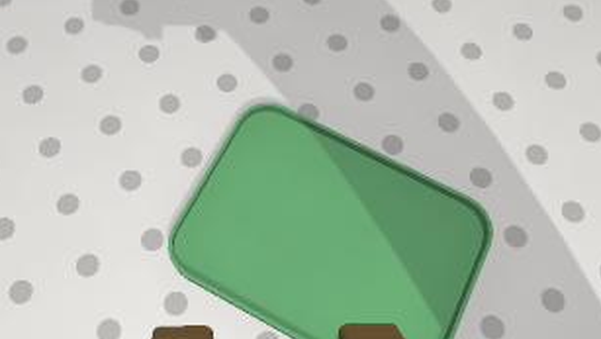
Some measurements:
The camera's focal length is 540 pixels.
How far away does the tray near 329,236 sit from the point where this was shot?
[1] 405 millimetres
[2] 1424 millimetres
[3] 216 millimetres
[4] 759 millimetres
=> 1
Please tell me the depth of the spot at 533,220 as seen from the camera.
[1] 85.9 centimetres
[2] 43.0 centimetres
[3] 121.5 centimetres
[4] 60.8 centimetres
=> 2
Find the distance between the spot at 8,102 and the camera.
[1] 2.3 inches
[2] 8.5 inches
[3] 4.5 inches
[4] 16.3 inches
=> 4
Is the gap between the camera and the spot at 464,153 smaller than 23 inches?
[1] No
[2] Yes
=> 2
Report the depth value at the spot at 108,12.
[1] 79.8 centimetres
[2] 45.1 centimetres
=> 2
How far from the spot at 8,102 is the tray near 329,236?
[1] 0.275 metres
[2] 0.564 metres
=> 1
